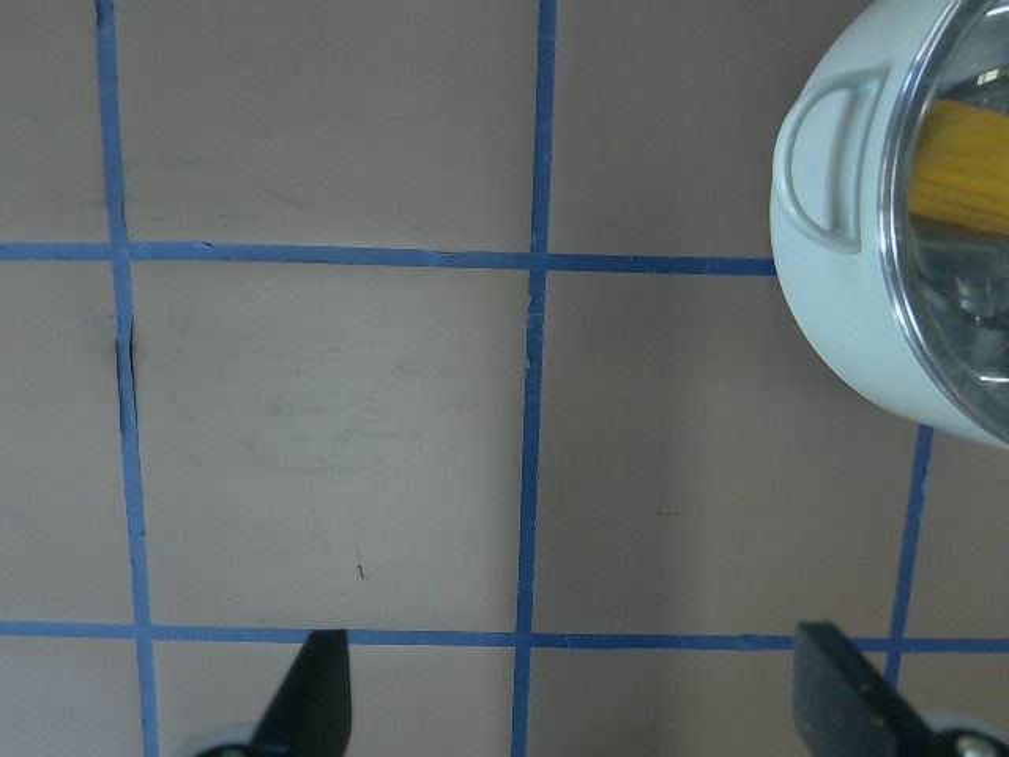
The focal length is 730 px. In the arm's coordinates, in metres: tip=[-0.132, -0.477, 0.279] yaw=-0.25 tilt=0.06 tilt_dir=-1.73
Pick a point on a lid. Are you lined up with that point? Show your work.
Lid: at (962, 308)
Going straight down, the gripper lands at: (527, 398)
Gap right in the picture ~ 0.233 m
Gap up in the picture ~ 0.055 m
Picture right, in the arm's axes = (cos(yaw), sin(yaw)) = (cos(-0.25), sin(-0.25)) = (0.969, -0.247)
Picture up, in the arm's axes = (-sin(yaw), cos(yaw)) = (0.247, 0.969)
Move = gap right * picture right + gap up * picture up = 0.233 * (0.969, -0.247) + 0.055 * (0.247, 0.969) = (0.239, -0.004) m
New position = tip + move = (-0.132, -0.477) + (0.239, -0.004) = (0.107, -0.481) m
Length of the move = sqrt(0.239**2 + (-0.004)**2) = 0.239 m
Lined up (within 0.02 m)? 0.239 >= 0.02, so no
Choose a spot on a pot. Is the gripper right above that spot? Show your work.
Pot: at (899, 298)
Going straight down, the gripper lands at: (527, 398)
Gap right in the picture ~ 0.147 m
Gap up in the picture ~ 0.066 m
Picture right, in the arm's axes = (cos(yaw), sin(yaw)) = (cos(-0.25), sin(-0.25)) = (0.969, -0.247)
Picture up, in the arm's axes = (-sin(yaw), cos(yaw)) = (0.247, 0.969)
Move = gap right * picture right + gap up * picture up = 0.147 * (0.969, -0.247) + 0.066 * (0.247, 0.969) = (0.159, 0.028) m
New position = tip + move = (-0.132, -0.477) + (0.159, 0.028) = (0.027, -0.449) m
Length of the move = sqrt(0.159**2 + 0.028**2) = 0.161 m
Lined up (within 0.02 m)? 0.161 >= 0.02, so no
